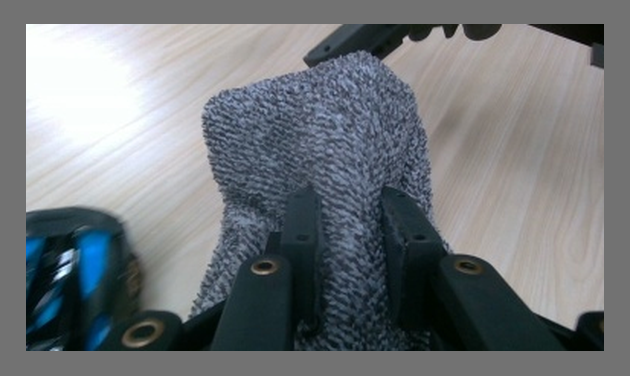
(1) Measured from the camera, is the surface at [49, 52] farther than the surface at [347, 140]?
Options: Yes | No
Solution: Yes
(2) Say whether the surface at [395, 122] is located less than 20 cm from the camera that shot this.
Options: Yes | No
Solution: Yes
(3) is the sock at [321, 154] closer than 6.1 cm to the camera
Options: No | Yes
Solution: No
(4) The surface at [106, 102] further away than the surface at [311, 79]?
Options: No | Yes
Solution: Yes
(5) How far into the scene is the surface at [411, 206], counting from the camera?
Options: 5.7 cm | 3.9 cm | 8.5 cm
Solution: 8.5 cm
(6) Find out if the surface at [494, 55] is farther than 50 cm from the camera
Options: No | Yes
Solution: No
